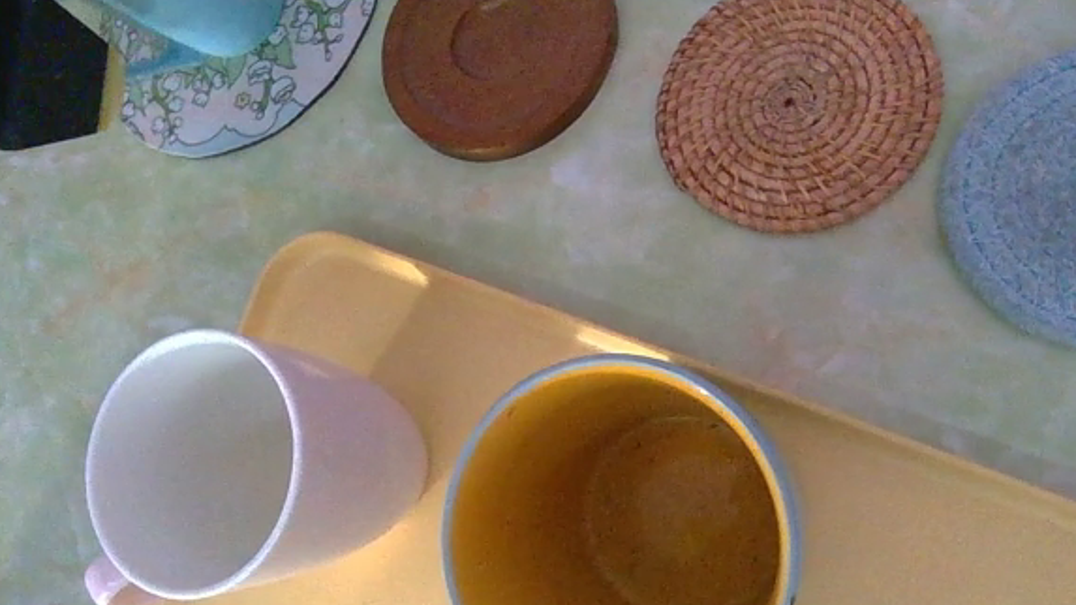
Placing cropped thumbnails of the blue mug at 624,530 and the white mug at 248,461 side by side in their original left-to-right order, which would be at the left end, the blue mug at 624,530 or the white mug at 248,461?
Answer:
The white mug.
Because of the floral coaster at 211,108, which side of the frame is the risky lane, left or right?
Answer:
Left.
Sliding the white mug at 248,461 straight sideways in the image until it meets the blue mug at 624,530, which direction would it travel: left or right?
Answer:
Right.
